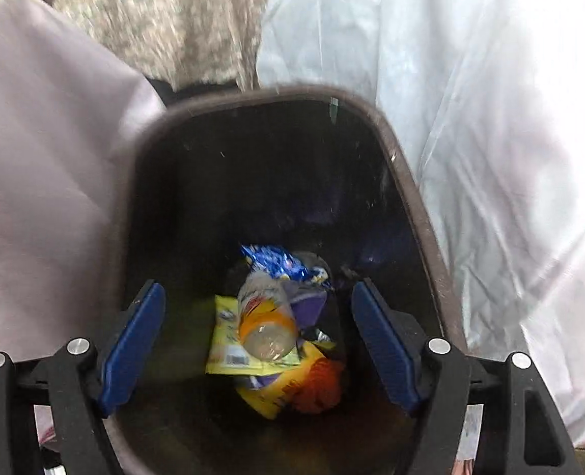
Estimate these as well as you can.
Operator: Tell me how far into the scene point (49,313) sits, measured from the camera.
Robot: 138 millimeters
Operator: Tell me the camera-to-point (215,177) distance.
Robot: 304 millimeters
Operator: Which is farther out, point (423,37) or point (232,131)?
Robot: point (232,131)
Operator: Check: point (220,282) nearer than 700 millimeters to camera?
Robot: yep
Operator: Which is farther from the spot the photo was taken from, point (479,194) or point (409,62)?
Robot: point (409,62)
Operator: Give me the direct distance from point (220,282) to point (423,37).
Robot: 350 millimeters
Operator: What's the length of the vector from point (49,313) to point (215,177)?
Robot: 207 millimeters
